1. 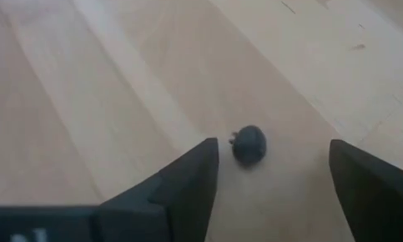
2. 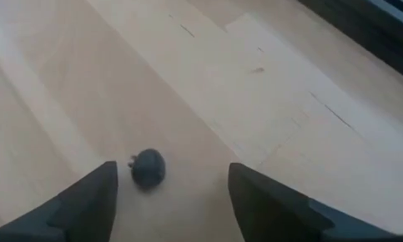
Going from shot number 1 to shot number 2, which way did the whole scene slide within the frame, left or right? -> left
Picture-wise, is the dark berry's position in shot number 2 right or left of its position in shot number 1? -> left
